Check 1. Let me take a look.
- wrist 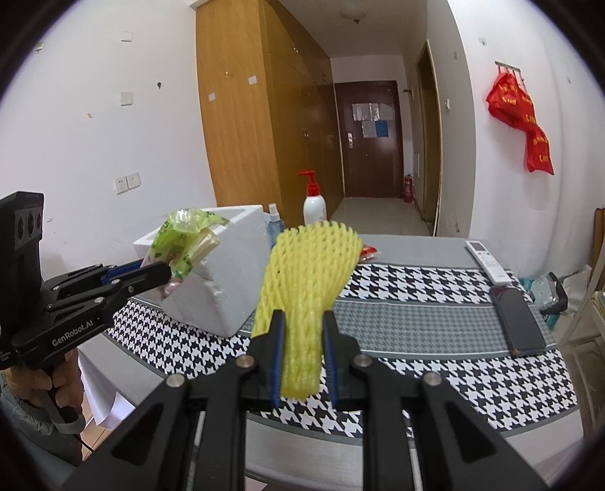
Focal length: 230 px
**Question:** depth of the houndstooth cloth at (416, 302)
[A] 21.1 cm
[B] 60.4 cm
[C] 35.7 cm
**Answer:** C

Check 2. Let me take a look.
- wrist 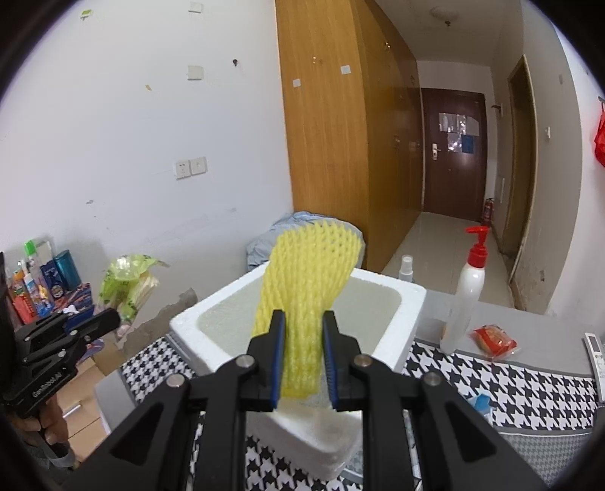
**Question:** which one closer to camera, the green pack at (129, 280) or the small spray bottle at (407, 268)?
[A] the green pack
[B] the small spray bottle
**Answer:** A

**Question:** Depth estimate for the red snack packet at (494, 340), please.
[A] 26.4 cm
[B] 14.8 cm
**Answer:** A

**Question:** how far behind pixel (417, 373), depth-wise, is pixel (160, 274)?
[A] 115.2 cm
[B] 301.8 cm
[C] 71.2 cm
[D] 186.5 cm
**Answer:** C

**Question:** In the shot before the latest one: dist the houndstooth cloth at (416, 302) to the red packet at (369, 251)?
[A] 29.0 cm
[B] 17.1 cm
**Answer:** B

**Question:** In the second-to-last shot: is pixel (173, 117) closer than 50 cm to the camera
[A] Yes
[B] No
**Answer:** B

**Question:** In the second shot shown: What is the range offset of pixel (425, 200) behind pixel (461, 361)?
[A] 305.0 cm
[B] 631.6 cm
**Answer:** A

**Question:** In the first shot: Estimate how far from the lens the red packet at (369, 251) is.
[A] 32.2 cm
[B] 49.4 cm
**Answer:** B

